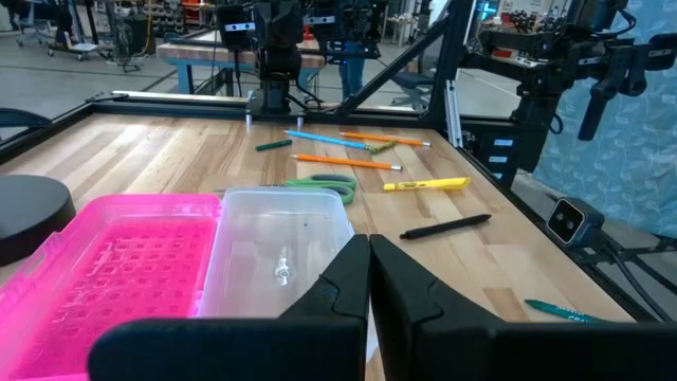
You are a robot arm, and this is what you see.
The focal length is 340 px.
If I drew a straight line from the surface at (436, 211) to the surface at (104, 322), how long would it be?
38.7 centimetres
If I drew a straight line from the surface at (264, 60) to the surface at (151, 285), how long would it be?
51.7 centimetres
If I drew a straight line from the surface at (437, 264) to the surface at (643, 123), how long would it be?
185.0 centimetres
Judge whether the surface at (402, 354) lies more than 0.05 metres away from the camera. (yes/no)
yes
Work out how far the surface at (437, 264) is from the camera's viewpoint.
37.3 centimetres
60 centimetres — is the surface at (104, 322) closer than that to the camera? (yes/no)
yes
